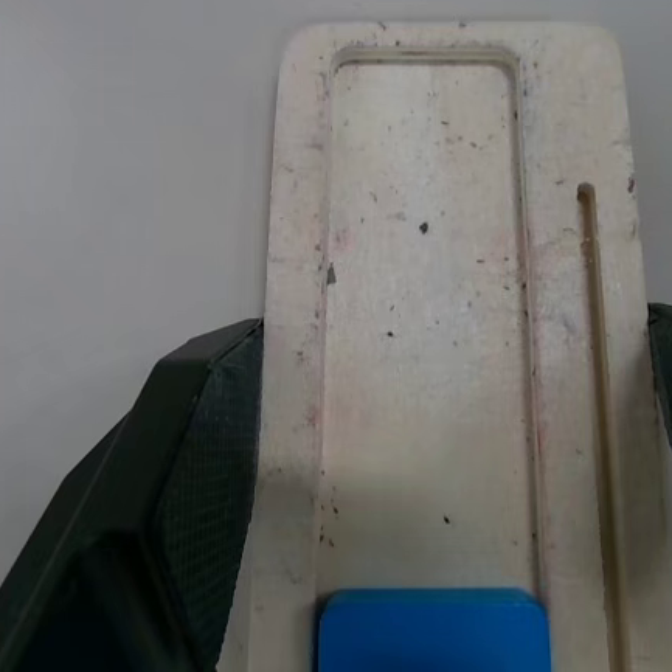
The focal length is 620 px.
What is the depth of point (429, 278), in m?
0.101
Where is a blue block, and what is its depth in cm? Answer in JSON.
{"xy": [373, 629], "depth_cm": 8.1}
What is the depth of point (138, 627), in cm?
6.1
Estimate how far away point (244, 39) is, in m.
0.109
